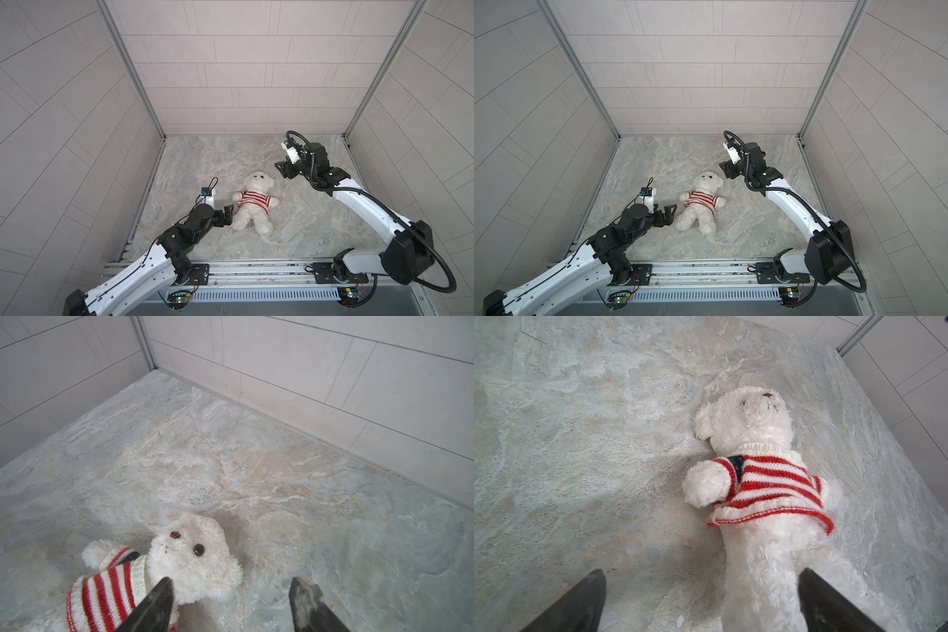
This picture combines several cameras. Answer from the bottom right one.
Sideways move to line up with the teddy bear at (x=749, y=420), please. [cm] 6 centimeters right
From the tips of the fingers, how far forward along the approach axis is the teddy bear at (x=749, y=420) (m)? 0.19 meters
